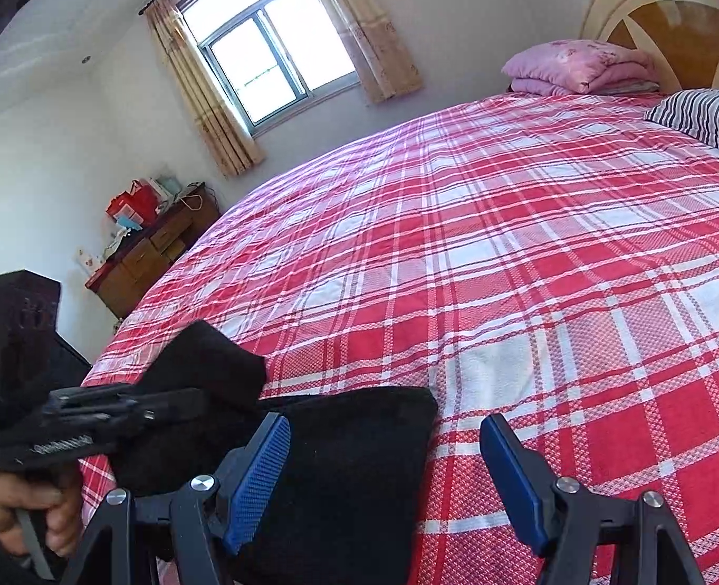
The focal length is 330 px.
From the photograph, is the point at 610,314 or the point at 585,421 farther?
the point at 610,314

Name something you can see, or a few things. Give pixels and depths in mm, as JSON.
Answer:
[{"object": "black pants", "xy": [342, 500], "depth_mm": 148}]

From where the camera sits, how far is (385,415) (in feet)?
0.591

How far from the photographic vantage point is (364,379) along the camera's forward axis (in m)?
0.236

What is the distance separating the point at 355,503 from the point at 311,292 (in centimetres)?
26.2

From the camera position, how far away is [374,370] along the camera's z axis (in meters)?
0.239

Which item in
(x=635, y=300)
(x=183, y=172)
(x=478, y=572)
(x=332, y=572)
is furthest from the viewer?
(x=183, y=172)

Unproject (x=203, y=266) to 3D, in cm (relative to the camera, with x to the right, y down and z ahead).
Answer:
(-38.8, -7.1, 74.8)

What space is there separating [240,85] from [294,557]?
104.92 inches

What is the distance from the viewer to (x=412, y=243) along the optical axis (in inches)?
14.22

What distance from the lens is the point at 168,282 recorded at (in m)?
0.801

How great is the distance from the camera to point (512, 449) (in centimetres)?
8.1

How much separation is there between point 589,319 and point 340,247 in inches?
13.02

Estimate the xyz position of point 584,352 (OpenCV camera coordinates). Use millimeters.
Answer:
(125, 30, 148)

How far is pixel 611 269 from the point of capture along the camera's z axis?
0.187m

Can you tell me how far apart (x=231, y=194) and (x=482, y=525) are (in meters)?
2.707

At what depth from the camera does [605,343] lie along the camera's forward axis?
144 millimetres

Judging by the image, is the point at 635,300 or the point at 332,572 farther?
the point at 635,300
